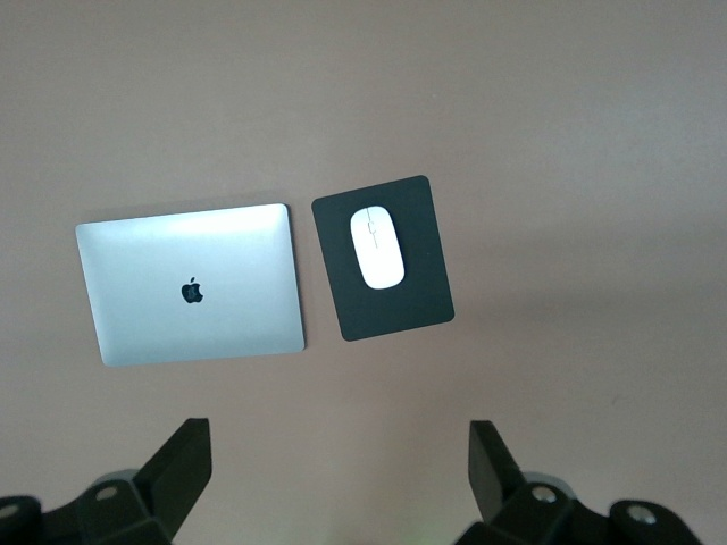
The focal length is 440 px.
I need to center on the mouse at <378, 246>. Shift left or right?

It's right for the mouse at <378, 246>.

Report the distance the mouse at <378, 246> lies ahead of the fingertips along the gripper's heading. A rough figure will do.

Approx. 44 centimetres.

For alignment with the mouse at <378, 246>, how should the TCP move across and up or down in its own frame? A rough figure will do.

It's 3 centimetres right and 7 centimetres up.

